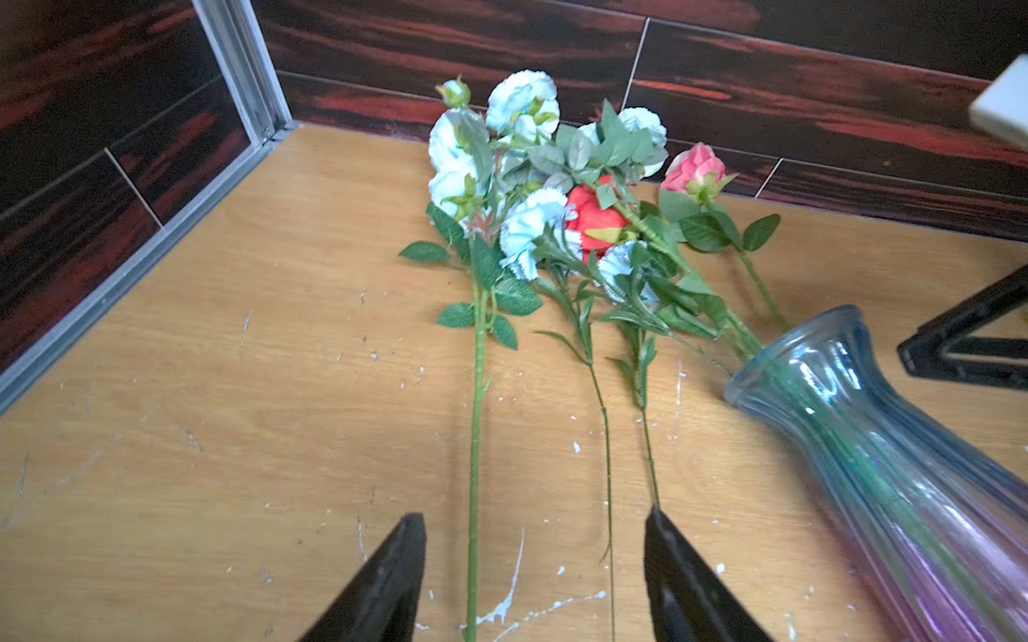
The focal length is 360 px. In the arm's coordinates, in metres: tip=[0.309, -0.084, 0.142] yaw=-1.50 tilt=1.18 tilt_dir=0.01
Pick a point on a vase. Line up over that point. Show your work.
Vase: pixel (926, 506)
Spot straight below the gripper: (491, 592)
Gap right in the image ≈ 0.218 m
Gap up in the image ≈ 0.029 m
Image right, in the arm's axes = (cos(yaw), sin(yaw)) = (cos(-1.50), sin(-1.50)) = (0.071, -0.997)
Image up, in the arm's axes = (-sin(yaw), cos(yaw)) = (0.997, 0.071)
Move = gap right × image right + gap up × image up = 0.218 × (0.071, -0.997) + 0.029 × (0.997, 0.071) = (0.044, -0.215) m
New position = tip + move = (0.309, -0.084) + (0.044, -0.215) = (0.353, -0.299) m
Distance to move = √(0.044² + (-0.215)²) = 0.219 m
Already lined up (within 0.02 m)? 0.219 ≥ 0.02, so no
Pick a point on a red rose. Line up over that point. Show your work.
Red rose: pixel (594, 219)
Spot straight below the gripper: (491, 592)
Gap right in the image ≈ 0.070 m
Gap up in the image ≈ 0.241 m
Image right, in the arm's axes = (cos(yaw), sin(yaw)) = (cos(-1.50), sin(-1.50)) = (0.071, -0.997)
Image up, in the arm's axes = (-sin(yaw), cos(yaw)) = (0.997, 0.071)
Move = gap right × image right + gap up × image up = 0.070 × (0.071, -0.997) + 0.241 × (0.997, 0.071) = (0.245, -0.053) m
New position = tip + move = (0.309, -0.084) + (0.245, -0.053) = (0.554, -0.137) m
Distance to move = √(0.245² + (-0.053)²) = 0.251 m
Already lined up (within 0.02 m)? 0.251 ≥ 0.02, so no
